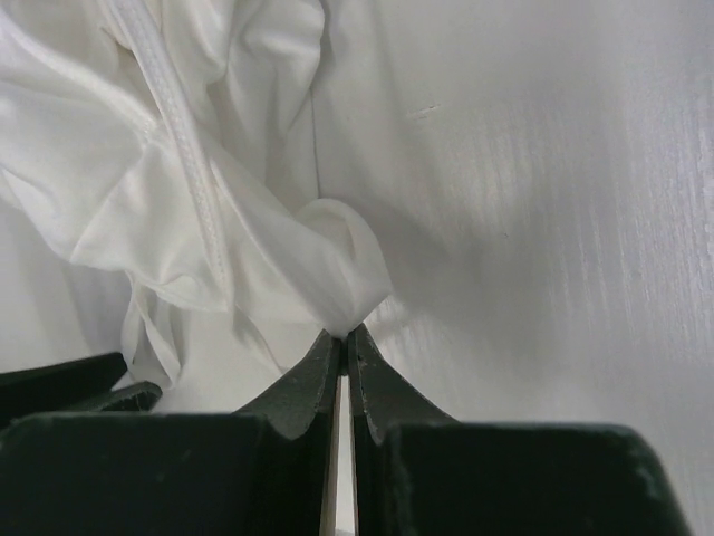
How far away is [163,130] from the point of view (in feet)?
0.541

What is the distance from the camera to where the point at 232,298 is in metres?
0.191

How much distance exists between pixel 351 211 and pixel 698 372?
0.116 meters

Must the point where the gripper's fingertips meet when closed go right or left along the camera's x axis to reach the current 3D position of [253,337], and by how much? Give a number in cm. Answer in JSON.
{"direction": "left", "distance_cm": 4.4}

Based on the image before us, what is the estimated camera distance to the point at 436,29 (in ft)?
0.432

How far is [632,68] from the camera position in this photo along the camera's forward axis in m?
0.110

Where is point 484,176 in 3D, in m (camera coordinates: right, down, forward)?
(0.040, -0.029, 0.135)

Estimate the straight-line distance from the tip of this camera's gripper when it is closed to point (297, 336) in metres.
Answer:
0.048

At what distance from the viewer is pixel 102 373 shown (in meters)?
0.253

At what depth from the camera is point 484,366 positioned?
0.151 metres

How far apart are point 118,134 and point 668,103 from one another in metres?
0.188

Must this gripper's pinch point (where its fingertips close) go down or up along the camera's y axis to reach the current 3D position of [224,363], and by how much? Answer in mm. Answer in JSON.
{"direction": "down", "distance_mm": 27}

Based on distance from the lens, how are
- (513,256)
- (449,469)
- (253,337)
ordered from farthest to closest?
1. (253,337)
2. (513,256)
3. (449,469)

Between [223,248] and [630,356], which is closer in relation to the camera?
[630,356]

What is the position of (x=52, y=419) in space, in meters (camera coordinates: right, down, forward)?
(-0.024, 0.012, 0.034)

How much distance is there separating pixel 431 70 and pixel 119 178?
0.133 m

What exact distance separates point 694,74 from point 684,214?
34 millimetres

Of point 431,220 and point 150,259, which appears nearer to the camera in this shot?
point 431,220

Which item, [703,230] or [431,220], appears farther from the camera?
[431,220]

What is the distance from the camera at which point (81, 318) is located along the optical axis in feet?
0.924

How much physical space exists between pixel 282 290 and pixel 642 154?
0.128 metres

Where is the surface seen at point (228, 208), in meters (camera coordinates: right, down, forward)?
(-0.049, -0.024, 0.167)

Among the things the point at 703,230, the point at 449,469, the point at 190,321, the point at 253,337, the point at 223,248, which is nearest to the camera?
the point at 449,469

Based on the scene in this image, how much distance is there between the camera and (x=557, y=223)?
0.421ft

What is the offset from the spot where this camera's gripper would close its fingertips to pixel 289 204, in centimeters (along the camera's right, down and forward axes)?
(-2.3, -4.6, 2.2)

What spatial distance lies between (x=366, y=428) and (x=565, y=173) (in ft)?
0.317

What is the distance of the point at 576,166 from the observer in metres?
0.122
